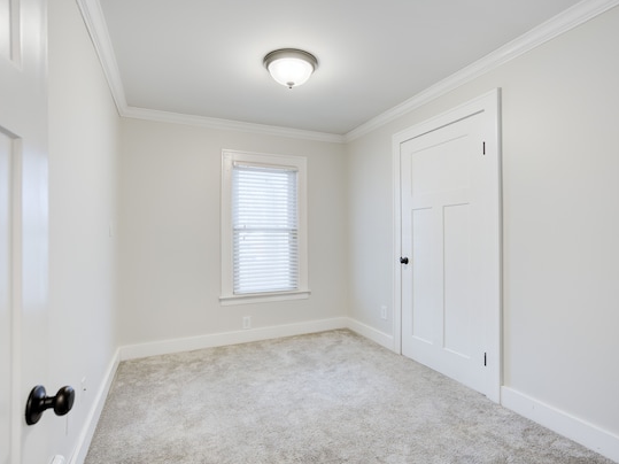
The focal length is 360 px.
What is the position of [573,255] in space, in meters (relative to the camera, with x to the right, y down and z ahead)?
(1.49, 0.13, 1.94)

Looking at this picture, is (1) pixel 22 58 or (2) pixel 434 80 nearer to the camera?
(1) pixel 22 58

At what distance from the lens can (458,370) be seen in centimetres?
274

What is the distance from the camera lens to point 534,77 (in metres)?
2.15

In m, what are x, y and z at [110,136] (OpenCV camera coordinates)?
(-1.55, -0.75, 2.92)

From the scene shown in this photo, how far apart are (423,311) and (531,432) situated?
124 cm

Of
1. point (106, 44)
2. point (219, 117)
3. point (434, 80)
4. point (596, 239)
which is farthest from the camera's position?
point (219, 117)

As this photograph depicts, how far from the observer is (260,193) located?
4.04 meters

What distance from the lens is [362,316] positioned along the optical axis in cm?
409

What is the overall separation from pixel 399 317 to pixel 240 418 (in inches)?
69.0

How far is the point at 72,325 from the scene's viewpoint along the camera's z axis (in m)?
1.76

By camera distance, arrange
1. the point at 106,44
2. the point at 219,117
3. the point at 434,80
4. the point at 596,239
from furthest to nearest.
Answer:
the point at 219,117
the point at 434,80
the point at 106,44
the point at 596,239

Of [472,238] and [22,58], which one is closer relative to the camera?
[22,58]

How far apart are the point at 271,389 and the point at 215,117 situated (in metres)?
2.68

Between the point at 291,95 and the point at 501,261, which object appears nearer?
the point at 501,261

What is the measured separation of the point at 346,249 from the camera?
4.41 m

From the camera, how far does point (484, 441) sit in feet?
6.42

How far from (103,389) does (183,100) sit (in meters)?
2.40

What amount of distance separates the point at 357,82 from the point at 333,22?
2.71 feet

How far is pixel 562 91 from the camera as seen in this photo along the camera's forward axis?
1999 mm

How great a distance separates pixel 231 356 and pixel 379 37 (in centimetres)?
294

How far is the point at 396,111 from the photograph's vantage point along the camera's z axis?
3.42 meters

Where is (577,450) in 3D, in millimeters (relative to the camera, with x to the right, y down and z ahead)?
(1420, 1159, 1827)
